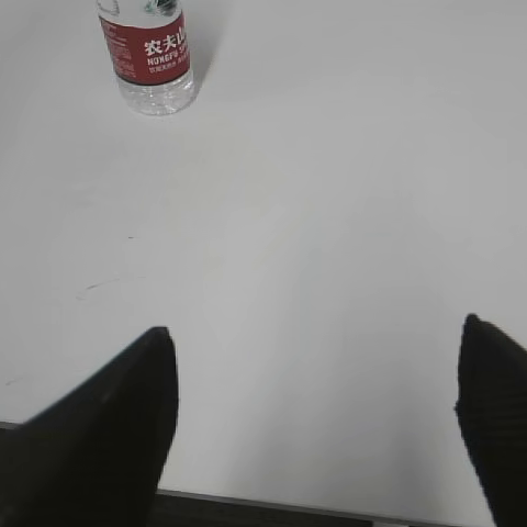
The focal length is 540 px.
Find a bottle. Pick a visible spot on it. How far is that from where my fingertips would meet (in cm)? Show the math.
Where the fingertips would meet: pixel (319, 356), depth ~ 12.1 cm
Bottle: pixel (144, 30), depth ~ 40.2 cm
Forward = object depth - fingertip depth = 40.2 - 12.1 = 28.1 cm
Right of the fingertips ~ -13.2 cm
Down from the fingertips ~ -18.3 cm
Total distance = sqrt(forward**2 + right**2 + down**2) = sqrt(28.1**2 + (-13.2)**2 + (-18.3)**2) = 36.0 cm
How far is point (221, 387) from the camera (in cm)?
33.0
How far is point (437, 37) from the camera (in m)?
0.578
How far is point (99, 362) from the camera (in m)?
0.333
